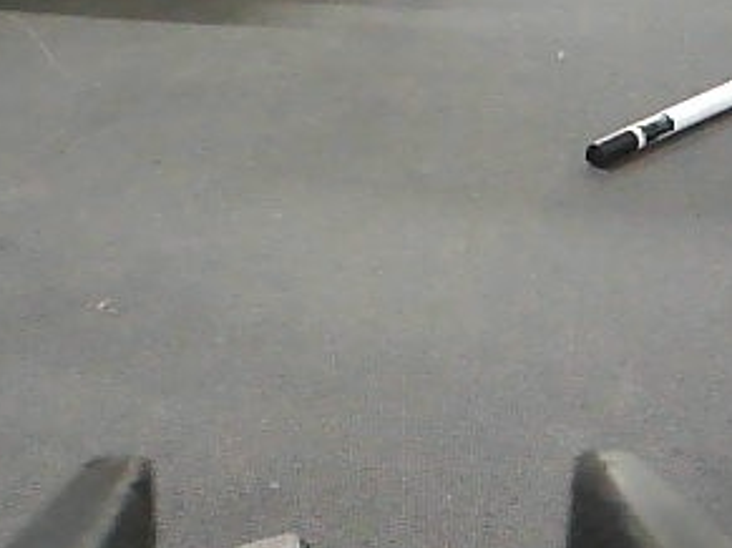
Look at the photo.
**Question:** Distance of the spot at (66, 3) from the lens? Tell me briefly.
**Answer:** Depth: 43.7 inches.

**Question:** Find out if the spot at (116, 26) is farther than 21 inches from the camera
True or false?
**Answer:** True

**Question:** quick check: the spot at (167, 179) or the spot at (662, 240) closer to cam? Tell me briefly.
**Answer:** That's the spot at (662, 240).

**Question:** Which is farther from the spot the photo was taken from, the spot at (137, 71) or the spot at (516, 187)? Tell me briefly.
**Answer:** Farther: the spot at (137, 71)

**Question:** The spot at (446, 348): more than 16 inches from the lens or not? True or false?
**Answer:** True

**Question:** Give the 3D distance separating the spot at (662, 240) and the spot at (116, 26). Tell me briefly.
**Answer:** Somewhere around 22.1 inches.

